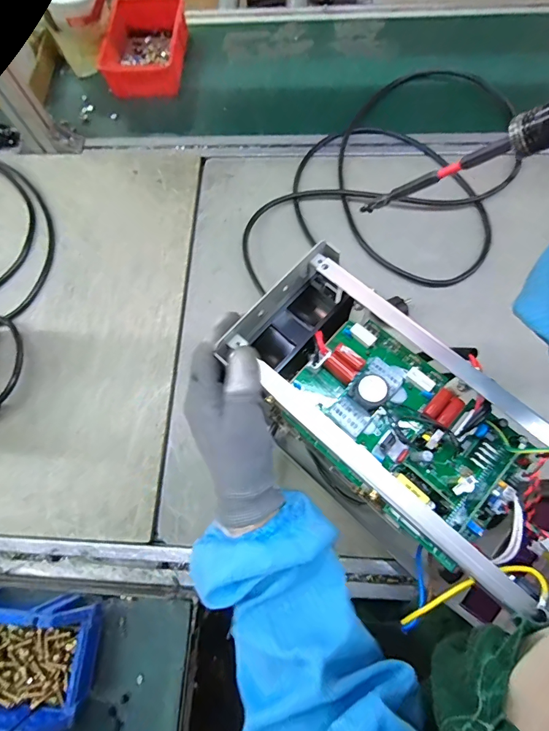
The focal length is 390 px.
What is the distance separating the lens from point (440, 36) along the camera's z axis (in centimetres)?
70.3

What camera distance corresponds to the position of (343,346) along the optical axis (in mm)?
316

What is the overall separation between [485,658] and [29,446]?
21.13 inches

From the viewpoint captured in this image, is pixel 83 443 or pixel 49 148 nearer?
pixel 83 443

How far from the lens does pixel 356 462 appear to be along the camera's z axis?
269 mm

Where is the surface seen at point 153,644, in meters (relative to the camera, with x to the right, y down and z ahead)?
(-0.132, 0.303, 0.431)

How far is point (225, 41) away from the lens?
737mm

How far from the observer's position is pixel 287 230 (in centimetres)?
60.3

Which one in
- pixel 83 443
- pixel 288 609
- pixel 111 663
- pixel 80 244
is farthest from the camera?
pixel 80 244

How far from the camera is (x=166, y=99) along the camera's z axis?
0.697 meters

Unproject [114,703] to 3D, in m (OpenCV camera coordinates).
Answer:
(-0.169, 0.356, 0.419)

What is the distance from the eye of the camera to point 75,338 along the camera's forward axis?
22.17 inches

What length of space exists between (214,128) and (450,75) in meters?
0.418

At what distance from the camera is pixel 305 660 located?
0.800ft

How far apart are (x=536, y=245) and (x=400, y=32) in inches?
21.67

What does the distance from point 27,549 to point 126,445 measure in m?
0.165

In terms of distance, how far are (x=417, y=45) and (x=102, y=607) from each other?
3.328ft

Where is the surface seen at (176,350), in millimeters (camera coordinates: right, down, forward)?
(-139, -22, 551)

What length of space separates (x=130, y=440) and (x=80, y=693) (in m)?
0.263

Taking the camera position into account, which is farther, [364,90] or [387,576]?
[364,90]

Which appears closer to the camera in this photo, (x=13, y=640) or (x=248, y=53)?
(x=13, y=640)

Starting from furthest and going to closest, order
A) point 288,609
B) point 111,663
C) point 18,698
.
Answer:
point 111,663 → point 18,698 → point 288,609

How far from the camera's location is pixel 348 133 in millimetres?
641
